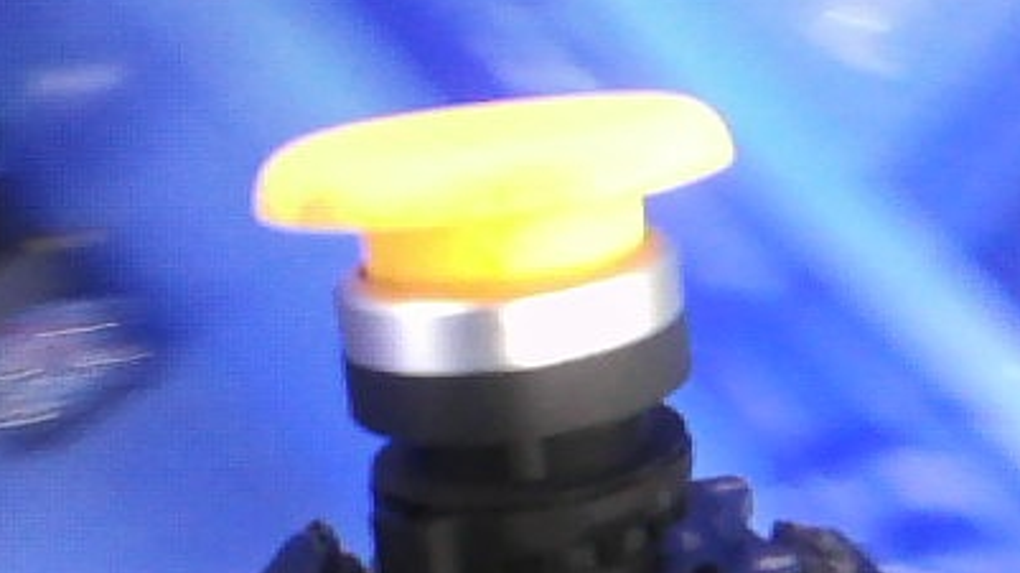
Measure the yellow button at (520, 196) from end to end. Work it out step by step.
Real span ≈ 3.5 cm
Opposite edges: (273, 224), (707, 175)
Span in the image = √((707 − 273)² + (224 − 175)²) = 437 px
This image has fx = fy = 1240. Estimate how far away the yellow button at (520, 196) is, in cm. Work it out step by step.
Distance = focal length × real span / span in the image = 1240 × 3.5 / 437 = 9.9 cm
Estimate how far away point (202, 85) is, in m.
0.20
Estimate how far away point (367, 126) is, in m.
0.10
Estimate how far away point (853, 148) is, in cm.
41.1
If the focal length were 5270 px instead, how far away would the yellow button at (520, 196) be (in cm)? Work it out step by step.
Distance = focal length × real span / span in the image = 5270 × 3.5 / 437 = 42.2 cm
